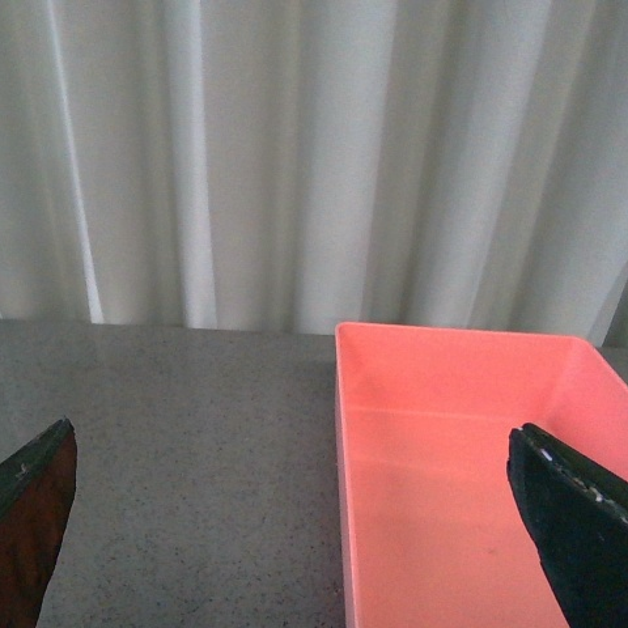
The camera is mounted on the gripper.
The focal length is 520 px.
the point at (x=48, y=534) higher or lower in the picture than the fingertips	lower
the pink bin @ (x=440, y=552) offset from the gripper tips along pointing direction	19.1 cm
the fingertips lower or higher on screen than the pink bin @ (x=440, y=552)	higher
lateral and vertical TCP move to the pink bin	15.1 cm right, 30.0 cm down
